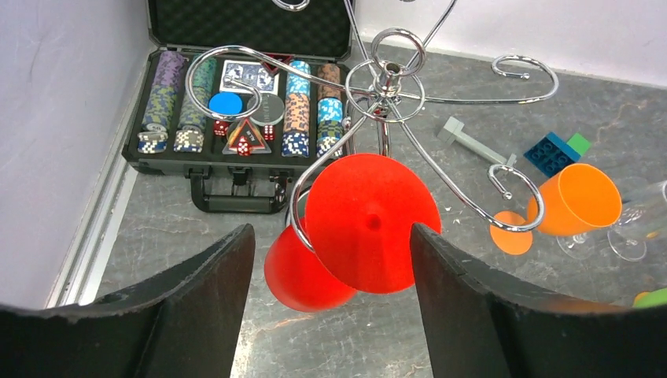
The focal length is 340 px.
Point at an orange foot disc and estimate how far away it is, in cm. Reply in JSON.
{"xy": [369, 200], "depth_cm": 18.0}
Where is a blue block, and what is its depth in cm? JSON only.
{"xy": [552, 155], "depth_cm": 58.4}
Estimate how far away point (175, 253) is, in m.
0.481
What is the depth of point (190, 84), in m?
0.486
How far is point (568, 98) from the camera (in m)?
0.704
